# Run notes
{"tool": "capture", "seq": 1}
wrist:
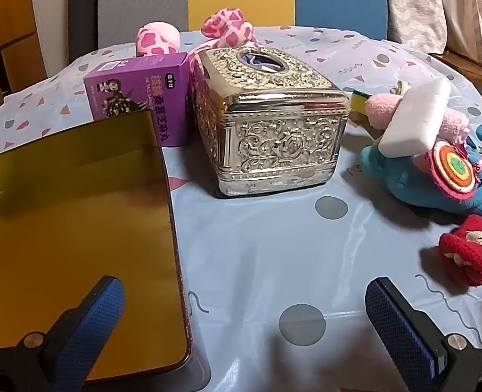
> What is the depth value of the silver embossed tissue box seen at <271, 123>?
22.5 cm or so.
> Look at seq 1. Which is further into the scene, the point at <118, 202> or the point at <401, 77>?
I'd go with the point at <401, 77>.
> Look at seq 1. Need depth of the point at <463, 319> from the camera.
About 16.2 cm from the camera.
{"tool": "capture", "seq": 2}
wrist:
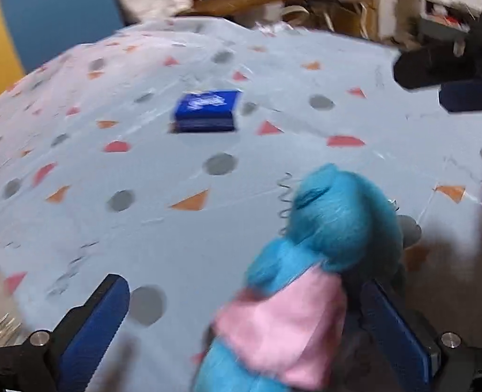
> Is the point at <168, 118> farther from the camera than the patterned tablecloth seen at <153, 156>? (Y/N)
Y
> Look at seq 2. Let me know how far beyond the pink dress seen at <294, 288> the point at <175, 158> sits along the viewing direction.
That's about 16.8 cm.
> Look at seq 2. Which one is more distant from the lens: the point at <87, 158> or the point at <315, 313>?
The point at <87, 158> is farther.
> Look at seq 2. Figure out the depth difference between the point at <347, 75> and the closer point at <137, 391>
The point at <347, 75> is farther by 24.0 cm.
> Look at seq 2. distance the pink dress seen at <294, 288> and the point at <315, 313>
Best guess: 1.5 cm.
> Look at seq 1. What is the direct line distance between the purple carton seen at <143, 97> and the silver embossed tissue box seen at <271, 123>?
My estimate is 16.0 cm.
